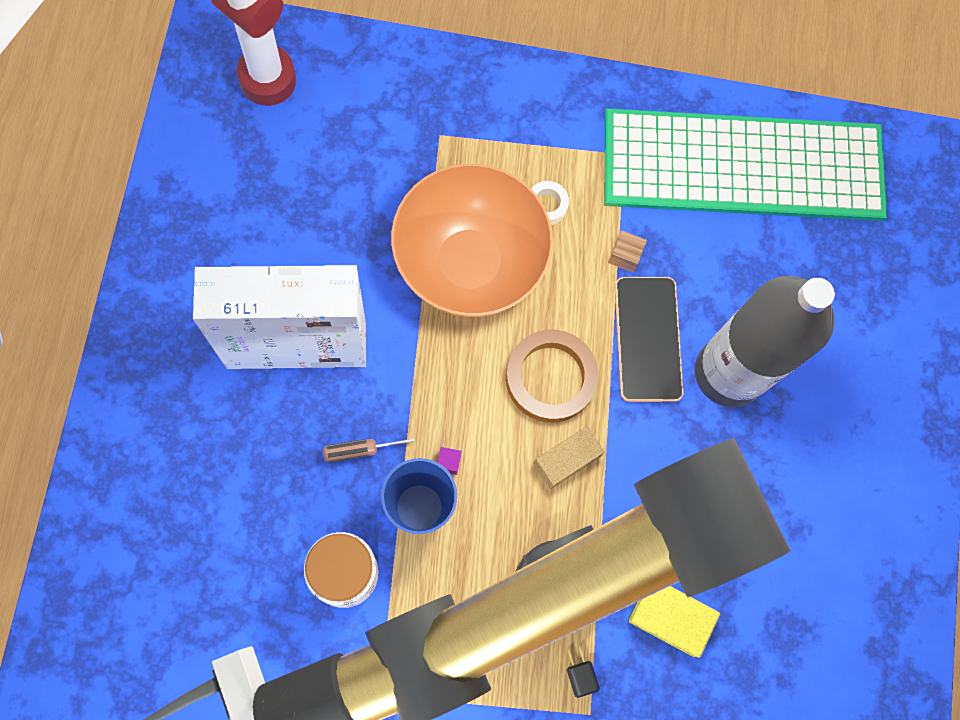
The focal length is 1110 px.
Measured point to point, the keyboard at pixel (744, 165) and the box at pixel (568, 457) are 44 cm apart.
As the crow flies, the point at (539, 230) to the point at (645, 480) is 62 cm.
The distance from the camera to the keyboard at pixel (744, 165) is 141 cm.
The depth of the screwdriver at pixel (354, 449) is 128 cm.
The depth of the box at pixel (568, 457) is 128 cm.
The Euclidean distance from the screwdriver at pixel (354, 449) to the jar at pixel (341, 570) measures 16 cm.
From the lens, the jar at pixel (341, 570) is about 117 cm away.
